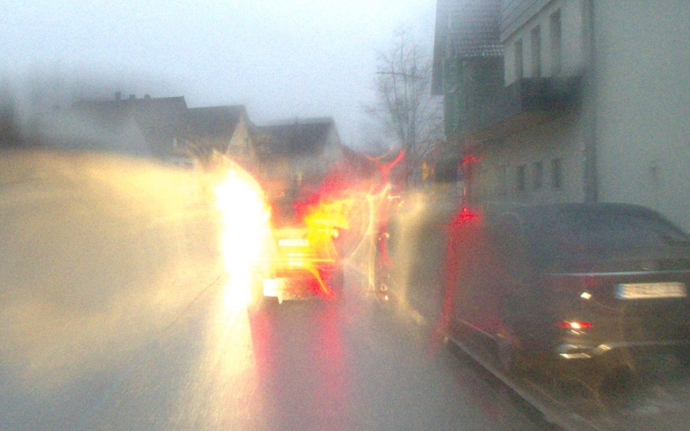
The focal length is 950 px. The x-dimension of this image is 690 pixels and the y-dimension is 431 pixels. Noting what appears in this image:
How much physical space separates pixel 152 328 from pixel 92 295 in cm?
440

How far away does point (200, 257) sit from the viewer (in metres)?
16.0

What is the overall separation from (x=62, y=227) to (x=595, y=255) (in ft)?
57.9

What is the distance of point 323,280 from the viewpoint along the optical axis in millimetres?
16222

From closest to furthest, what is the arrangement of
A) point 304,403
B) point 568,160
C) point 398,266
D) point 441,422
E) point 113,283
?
point 441,422
point 304,403
point 113,283
point 398,266
point 568,160

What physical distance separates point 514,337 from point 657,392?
142cm

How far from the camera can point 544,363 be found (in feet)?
26.1

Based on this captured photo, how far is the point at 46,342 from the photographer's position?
1031 cm

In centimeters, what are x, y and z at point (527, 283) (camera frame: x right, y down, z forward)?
(148, 53, 784)

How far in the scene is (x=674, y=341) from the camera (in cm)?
761

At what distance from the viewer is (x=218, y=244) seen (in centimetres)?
1627

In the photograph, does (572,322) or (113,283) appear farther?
(113,283)

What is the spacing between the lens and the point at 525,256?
8912mm

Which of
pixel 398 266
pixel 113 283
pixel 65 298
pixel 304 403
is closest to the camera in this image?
pixel 304 403

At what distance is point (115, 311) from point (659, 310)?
8088 mm

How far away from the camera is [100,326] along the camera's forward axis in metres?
12.2

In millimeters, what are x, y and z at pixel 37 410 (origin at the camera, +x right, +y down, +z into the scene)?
(-2296, 1390, 7024)

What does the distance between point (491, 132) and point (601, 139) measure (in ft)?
34.1

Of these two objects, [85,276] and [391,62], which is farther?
[391,62]

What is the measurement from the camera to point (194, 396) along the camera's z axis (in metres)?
7.65

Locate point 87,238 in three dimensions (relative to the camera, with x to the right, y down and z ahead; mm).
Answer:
(-6950, 591, 25400)

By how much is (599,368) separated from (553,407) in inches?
21.1

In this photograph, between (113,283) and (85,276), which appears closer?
(113,283)
